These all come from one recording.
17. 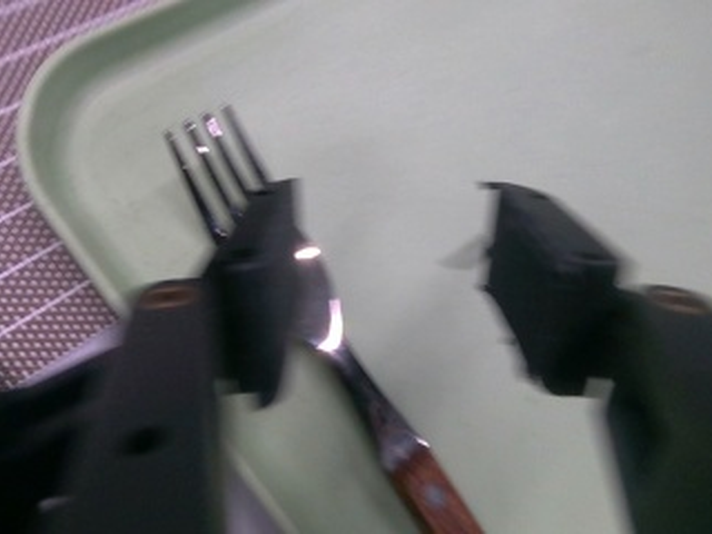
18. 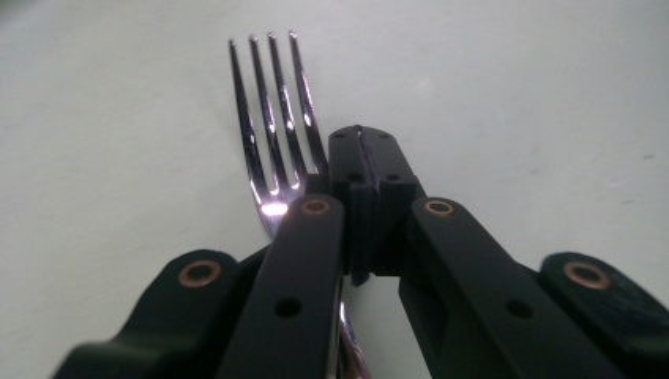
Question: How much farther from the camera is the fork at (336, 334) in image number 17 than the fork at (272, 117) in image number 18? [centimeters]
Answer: 3.4 centimetres

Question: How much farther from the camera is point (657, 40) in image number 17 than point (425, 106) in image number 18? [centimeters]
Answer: 8.2 centimetres

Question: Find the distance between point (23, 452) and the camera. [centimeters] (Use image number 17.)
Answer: about 6.4 centimetres

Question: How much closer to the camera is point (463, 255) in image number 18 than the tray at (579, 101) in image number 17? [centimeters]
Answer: 11.7 centimetres

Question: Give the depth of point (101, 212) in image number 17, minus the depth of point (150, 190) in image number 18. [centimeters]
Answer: 3.2 centimetres

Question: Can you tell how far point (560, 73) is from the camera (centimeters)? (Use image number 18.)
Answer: about 13.2 centimetres

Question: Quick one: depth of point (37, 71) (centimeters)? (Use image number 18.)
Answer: about 9.3 centimetres

